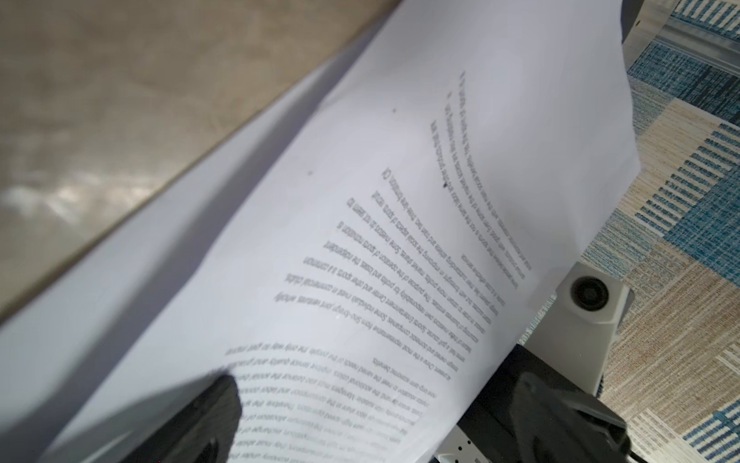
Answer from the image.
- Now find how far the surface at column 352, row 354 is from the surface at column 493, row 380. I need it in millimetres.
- 144 mm
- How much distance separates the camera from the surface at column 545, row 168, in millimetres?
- 128 mm
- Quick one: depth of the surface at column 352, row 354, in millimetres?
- 119 mm
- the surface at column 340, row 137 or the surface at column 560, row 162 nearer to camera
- the surface at column 340, row 137
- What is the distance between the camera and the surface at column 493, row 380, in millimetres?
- 217 mm
